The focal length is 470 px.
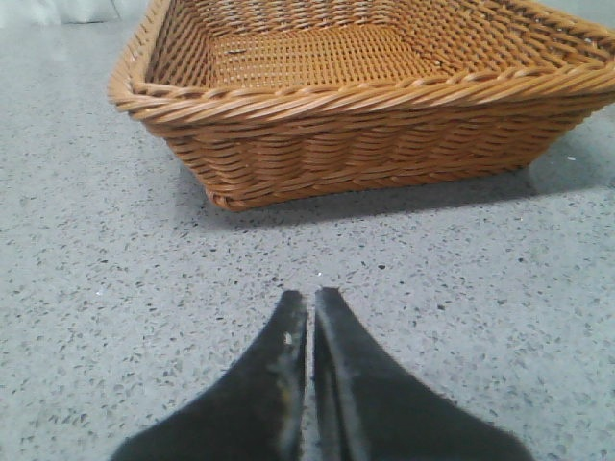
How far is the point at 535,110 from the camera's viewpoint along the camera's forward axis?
0.200 metres

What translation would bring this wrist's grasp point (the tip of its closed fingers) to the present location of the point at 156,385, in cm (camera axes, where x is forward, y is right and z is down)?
(3.8, -4.9, 2.3)

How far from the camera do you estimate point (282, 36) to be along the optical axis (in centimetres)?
43.8

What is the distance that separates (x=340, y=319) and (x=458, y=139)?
0.144 m

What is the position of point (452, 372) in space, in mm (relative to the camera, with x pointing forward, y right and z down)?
(156, 47, 53)

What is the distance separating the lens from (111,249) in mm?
211

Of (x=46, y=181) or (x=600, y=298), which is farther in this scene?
(x=46, y=181)

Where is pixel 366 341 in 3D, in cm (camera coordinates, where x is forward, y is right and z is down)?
(8.6, 1.1, 2.4)

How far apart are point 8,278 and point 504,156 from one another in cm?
23.0

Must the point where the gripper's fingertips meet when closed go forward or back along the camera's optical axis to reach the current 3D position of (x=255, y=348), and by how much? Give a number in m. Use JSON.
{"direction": "back", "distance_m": 0.033}

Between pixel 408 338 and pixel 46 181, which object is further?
pixel 46 181

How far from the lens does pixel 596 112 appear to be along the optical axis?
0.321 metres

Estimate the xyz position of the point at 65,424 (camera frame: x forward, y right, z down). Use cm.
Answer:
(14.4, -7.3, 6.4)

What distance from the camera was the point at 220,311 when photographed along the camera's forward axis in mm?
179

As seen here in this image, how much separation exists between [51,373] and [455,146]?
0.605 feet

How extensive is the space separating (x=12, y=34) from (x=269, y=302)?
0.511m

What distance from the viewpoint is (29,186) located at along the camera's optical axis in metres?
0.257

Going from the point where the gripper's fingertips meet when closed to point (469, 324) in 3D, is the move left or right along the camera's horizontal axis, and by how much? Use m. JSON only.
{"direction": "right", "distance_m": 0.059}

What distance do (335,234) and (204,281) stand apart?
62mm

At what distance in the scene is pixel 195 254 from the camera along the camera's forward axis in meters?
0.206

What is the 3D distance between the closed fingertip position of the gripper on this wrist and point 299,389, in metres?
0.046

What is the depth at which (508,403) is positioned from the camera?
0.481 feet

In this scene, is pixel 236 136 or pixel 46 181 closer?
pixel 236 136

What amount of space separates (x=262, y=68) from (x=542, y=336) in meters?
0.279

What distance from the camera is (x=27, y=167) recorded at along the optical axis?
274 millimetres

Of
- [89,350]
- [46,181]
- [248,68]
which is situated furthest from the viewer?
[248,68]

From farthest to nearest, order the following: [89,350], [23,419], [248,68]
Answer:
[248,68]
[89,350]
[23,419]
